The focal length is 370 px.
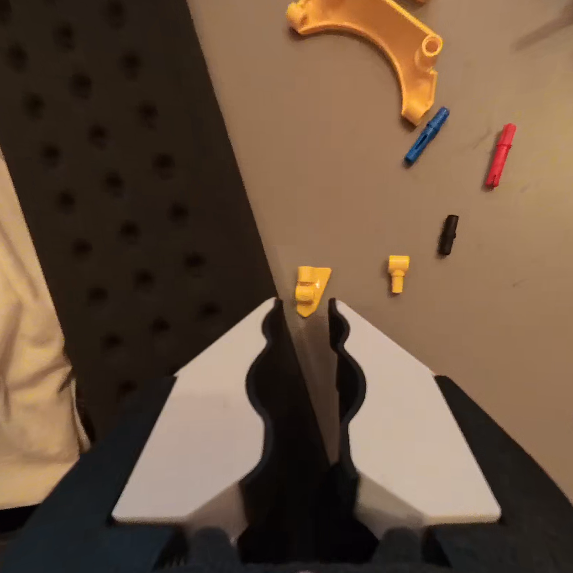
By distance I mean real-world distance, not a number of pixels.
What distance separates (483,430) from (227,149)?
5.93 inches

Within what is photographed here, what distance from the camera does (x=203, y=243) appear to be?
161 millimetres

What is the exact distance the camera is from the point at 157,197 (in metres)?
0.166

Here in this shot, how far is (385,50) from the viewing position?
0.548 ft

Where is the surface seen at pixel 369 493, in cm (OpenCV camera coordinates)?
(1.6, 3.9, 6.2)

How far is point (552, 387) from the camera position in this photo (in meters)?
0.143

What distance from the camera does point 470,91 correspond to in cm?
16.1

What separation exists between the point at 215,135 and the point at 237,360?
0.111 meters

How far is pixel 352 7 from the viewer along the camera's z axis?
0.168m

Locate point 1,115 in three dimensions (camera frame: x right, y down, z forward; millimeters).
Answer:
(-123, -71, 184)

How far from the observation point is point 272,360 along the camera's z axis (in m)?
0.154

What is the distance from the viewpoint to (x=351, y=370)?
9.7 cm

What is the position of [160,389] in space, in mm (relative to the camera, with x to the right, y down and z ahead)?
(-31, 26, 90)

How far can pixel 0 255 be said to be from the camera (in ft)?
0.688
